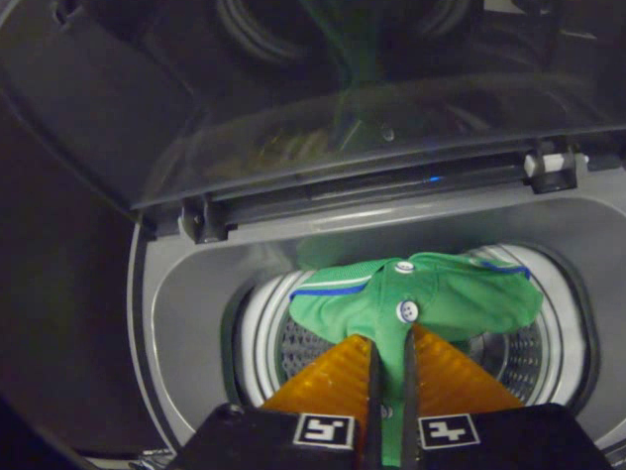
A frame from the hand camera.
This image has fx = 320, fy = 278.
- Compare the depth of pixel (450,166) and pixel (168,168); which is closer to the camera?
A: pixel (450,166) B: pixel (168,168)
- A
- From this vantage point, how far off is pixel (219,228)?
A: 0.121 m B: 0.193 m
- B
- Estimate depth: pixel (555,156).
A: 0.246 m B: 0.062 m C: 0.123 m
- C
